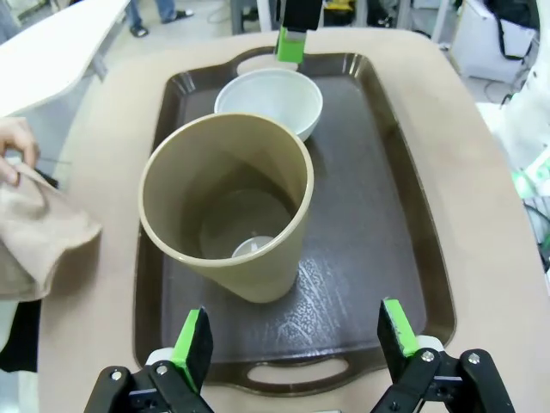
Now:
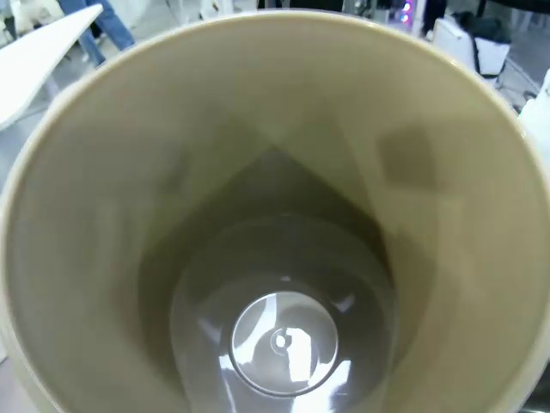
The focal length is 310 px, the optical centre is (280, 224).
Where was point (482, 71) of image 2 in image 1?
[506, 53]
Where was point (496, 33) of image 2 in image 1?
[522, 17]
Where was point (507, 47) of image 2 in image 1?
[533, 32]
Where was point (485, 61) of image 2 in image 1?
[510, 43]
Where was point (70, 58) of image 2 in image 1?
hidden
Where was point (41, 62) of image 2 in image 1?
[86, 39]
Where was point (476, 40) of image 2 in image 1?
[501, 21]
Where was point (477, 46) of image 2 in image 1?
[502, 27]
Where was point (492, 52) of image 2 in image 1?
[518, 35]
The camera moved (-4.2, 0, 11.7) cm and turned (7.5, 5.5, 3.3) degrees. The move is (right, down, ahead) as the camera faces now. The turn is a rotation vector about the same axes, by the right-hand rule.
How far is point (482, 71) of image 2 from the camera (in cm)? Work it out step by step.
Match in image 1: (506, 53)
Lens distortion: too large to triangulate
Estimated depth ≈ 143.8 cm
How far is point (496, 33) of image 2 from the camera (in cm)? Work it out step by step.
Match in image 1: (522, 17)
Lens distortion: too large to triangulate
Estimated depth ≈ 124.7 cm
